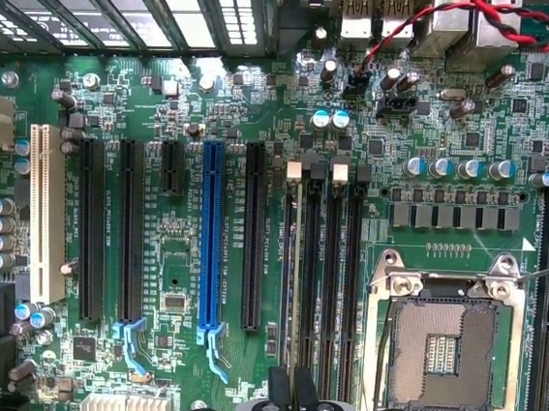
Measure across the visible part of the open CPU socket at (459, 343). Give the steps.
True size ≈ 7.7 cm
Opposite edges: (365, 336), (521, 348)
Size in pixels = sqrt((521 - 365)^2 + (348 - 336)^2) = 156 px
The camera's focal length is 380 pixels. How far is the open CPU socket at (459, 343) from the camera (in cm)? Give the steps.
Distance = focal length * true size / size in pixels = 380 * 7.7 / 156 = 18.8 cm
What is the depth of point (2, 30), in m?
0.167
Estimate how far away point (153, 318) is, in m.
0.196
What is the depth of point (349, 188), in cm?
18.5
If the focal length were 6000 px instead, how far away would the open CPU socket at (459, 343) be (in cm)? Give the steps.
Distance = focal length * true size / size in pixels = 6000 * 7.7 / 156 = 296.2 cm
